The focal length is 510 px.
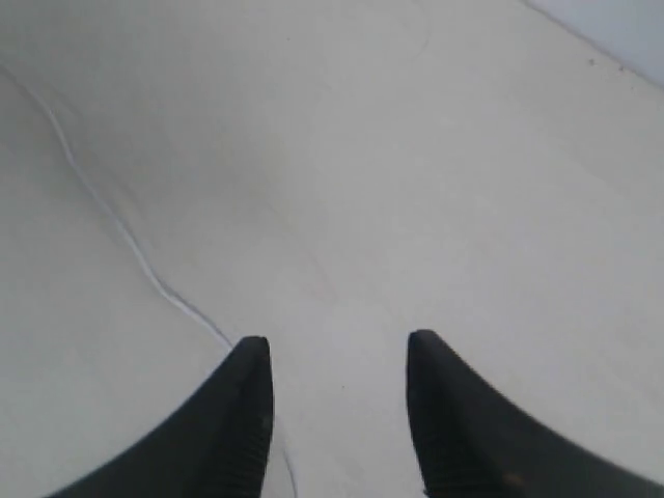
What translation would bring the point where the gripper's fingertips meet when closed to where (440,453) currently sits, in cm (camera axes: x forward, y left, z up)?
(-2.9, -1.8, -0.6)

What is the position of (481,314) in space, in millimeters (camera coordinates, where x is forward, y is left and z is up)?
(188, -56, -31)

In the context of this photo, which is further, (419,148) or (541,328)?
(419,148)

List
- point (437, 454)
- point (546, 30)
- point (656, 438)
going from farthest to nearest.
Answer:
point (546, 30) → point (656, 438) → point (437, 454)

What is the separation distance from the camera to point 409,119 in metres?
0.223

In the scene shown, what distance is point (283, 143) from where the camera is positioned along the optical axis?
0.222 meters

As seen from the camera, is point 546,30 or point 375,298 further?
point 546,30

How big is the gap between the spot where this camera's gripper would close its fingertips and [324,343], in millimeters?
68

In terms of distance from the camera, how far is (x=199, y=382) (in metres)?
0.184

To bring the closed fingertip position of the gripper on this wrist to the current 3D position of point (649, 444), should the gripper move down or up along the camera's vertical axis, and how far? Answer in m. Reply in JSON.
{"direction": "down", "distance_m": 0.037}

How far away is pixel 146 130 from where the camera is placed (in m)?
0.229

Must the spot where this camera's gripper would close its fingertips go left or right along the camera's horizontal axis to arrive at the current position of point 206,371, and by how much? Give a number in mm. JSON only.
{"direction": "left", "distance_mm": 46}

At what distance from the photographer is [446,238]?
20.1 centimetres

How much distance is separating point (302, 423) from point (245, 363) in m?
0.089

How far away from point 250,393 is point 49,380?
5.18 inches

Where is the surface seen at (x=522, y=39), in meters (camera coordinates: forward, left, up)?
(0.236, -0.088, 0.087)

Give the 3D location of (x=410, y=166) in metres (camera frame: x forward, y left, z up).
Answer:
(0.214, -0.034, 0.026)

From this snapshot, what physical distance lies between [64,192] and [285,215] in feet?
0.314

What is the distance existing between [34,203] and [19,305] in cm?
4.4

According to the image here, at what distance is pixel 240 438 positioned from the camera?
0.085m

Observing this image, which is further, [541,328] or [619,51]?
[619,51]

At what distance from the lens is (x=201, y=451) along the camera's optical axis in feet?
0.231

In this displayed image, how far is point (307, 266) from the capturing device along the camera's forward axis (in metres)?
0.199

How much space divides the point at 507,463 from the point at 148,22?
0.837 ft

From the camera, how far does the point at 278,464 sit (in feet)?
0.564

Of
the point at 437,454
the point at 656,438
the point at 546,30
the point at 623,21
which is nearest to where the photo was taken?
the point at 437,454

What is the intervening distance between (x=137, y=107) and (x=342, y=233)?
0.113 m
